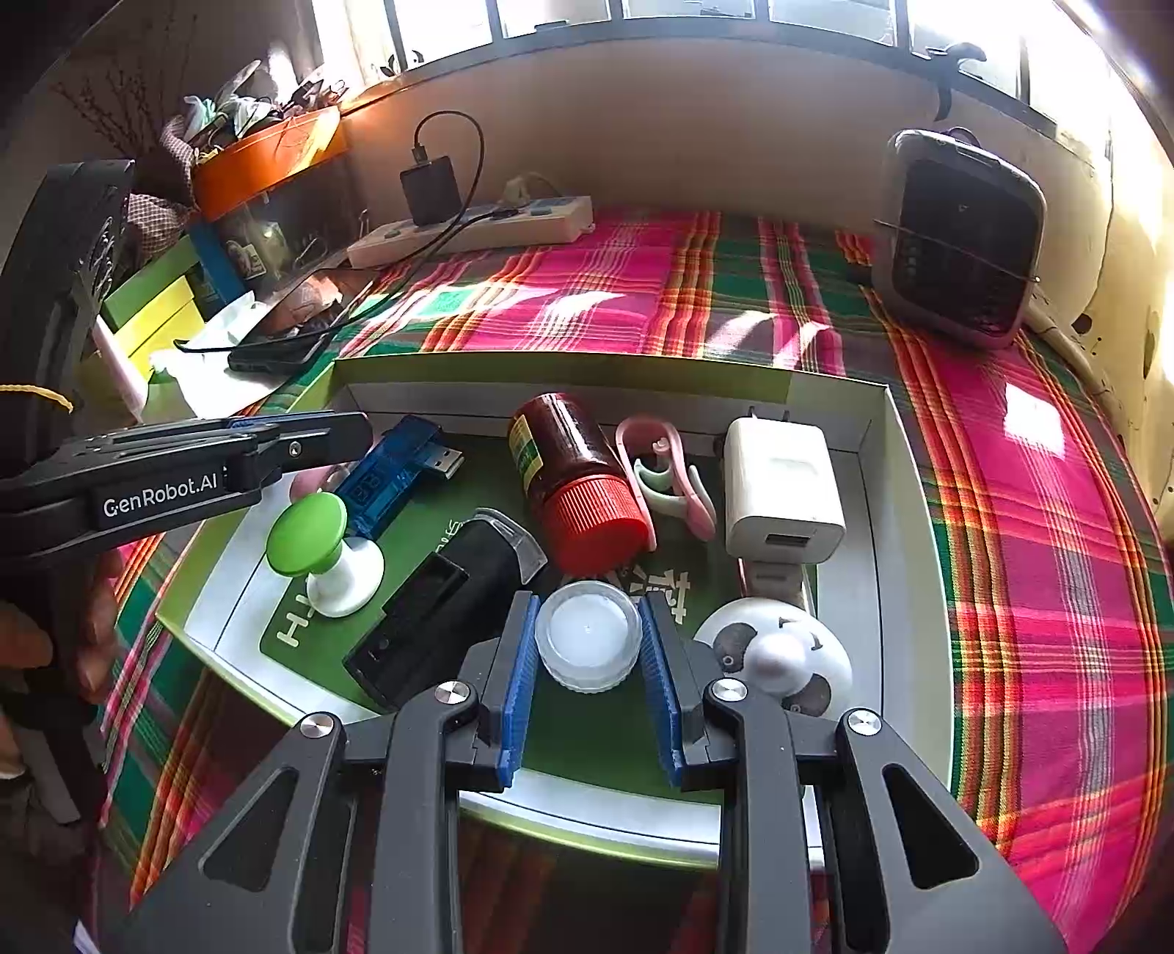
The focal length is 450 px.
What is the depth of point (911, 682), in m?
0.089
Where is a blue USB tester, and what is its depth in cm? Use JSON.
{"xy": [397, 470], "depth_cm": 16.4}
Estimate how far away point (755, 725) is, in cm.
6.7
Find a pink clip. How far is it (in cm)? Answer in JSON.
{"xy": [665, 470], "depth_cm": 14.9}
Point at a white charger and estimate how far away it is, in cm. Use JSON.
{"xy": [778, 485], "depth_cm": 11.6}
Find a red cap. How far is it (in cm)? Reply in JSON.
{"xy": [596, 526], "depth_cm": 11.9}
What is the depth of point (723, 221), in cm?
35.4
